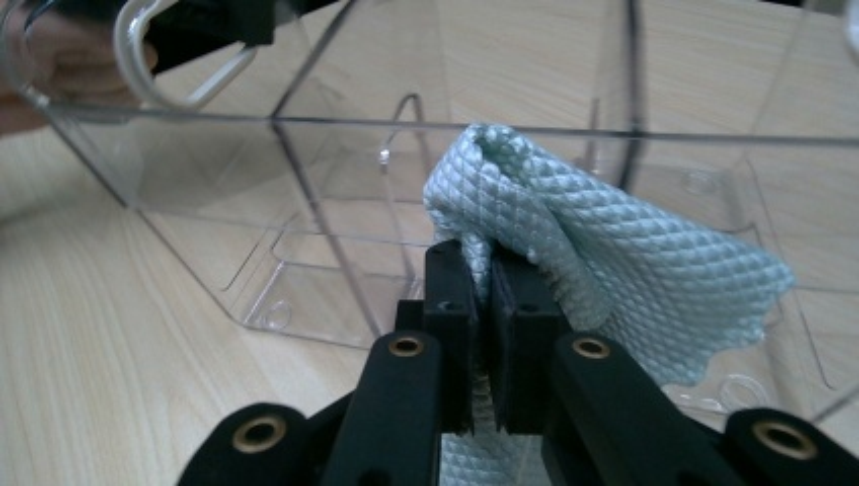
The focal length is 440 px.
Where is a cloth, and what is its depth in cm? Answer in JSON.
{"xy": [608, 244], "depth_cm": 9.3}
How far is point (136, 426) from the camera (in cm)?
18.9
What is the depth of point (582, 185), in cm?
9.1
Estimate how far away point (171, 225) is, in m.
0.278
